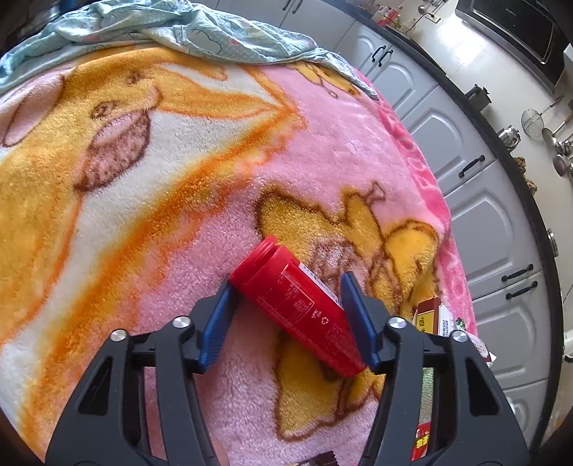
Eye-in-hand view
Which is nearest the camera out of the red can at pixel (302, 311) and the surface at (323, 254)? the red can at pixel (302, 311)
Work out which of the surface at (340, 159) and the surface at (139, 161) is closer to the camera. the surface at (139, 161)
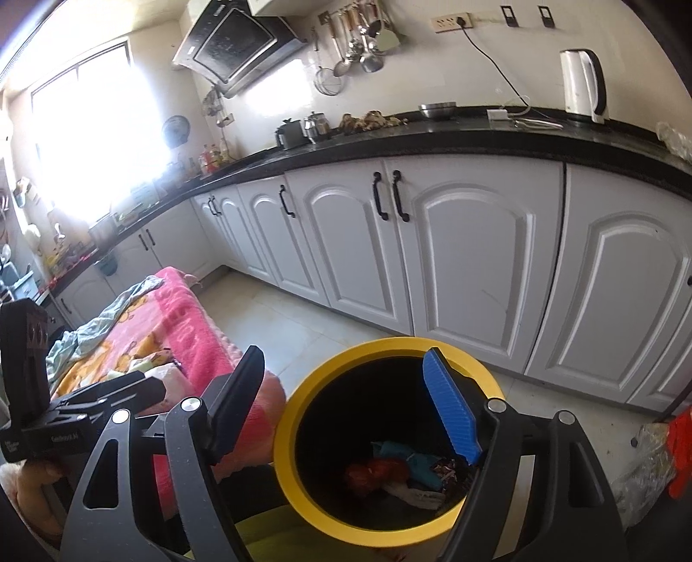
Which is nearest the camera out of the surface at (523, 257) and the white cabinets at pixel (475, 268)? the surface at (523, 257)
Work out which of the surface at (422, 107) and the yellow-rimmed bin at pixel (302, 432) is closer to the camera. the yellow-rimmed bin at pixel (302, 432)
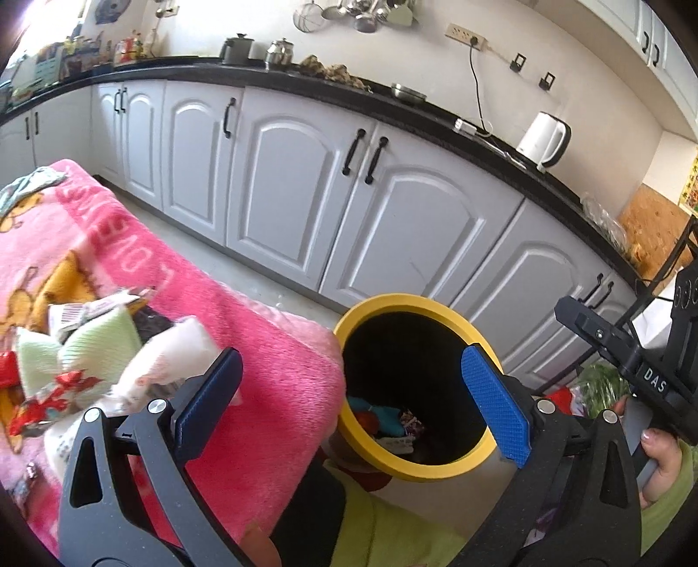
Which is nearest the camera out of the surface at (252, 428) and the pink blanket at pixel (270, 357)? the surface at (252, 428)
